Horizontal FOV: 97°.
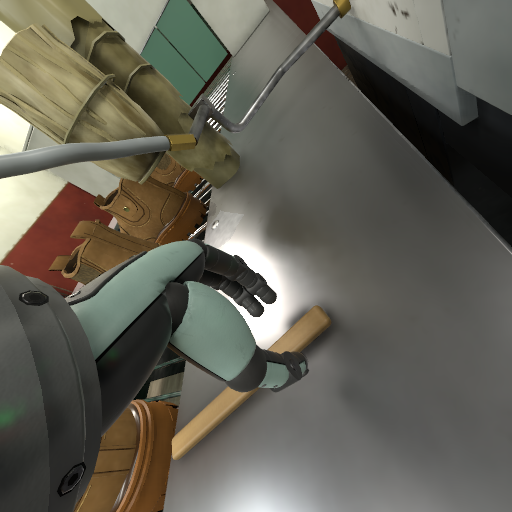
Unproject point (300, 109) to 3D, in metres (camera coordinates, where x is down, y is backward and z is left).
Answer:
(-0.207, -0.319, -0.063)

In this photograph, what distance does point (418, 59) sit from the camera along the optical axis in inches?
8.42

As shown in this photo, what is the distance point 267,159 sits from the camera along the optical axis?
0.320 meters

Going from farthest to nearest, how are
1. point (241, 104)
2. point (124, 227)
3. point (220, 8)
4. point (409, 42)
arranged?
point (220, 8) > point (241, 104) > point (124, 227) > point (409, 42)

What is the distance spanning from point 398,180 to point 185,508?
0.907ft

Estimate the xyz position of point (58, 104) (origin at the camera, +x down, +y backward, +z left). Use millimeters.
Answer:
(-133, -198, 174)

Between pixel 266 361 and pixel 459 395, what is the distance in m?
0.082

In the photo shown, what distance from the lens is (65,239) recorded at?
2330mm

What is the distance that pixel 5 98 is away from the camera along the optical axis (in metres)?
0.195

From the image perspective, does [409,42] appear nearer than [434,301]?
No

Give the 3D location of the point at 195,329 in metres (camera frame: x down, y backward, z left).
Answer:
(0.024, -0.073, 0.020)

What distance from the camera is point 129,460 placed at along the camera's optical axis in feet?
0.621

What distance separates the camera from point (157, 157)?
0.839 feet

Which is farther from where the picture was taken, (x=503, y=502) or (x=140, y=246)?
(x=140, y=246)

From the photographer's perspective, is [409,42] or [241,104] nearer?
[409,42]

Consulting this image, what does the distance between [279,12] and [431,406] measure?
1108mm

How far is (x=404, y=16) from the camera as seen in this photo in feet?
0.641

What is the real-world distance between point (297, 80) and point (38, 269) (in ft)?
8.816

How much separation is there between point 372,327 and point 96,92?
29.2 cm

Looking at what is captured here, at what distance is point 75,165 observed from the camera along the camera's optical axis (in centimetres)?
139.2

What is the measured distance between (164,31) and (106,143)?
1.139 m

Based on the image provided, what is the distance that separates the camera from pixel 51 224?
229.5 centimetres

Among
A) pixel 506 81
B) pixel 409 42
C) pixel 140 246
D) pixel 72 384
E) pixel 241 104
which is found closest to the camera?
pixel 72 384
